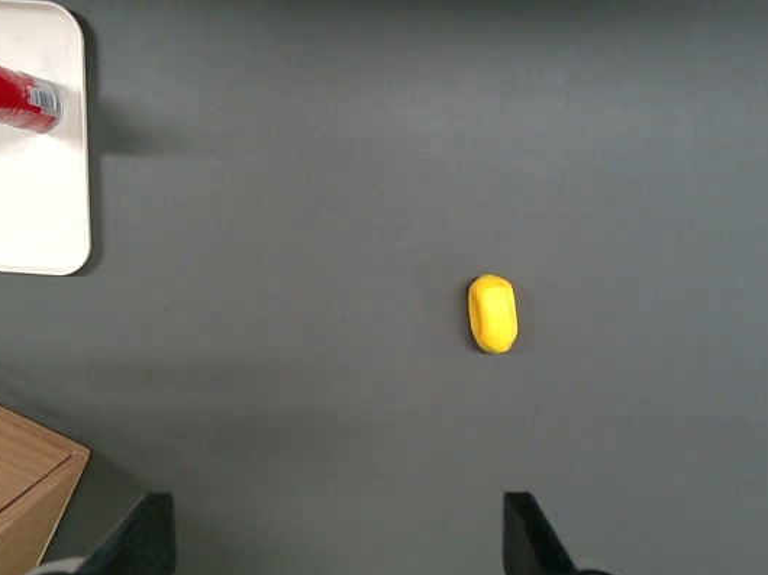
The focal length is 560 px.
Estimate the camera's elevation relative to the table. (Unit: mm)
It's 591 millimeters up.
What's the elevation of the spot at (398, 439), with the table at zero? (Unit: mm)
Its height is 0 millimeters.
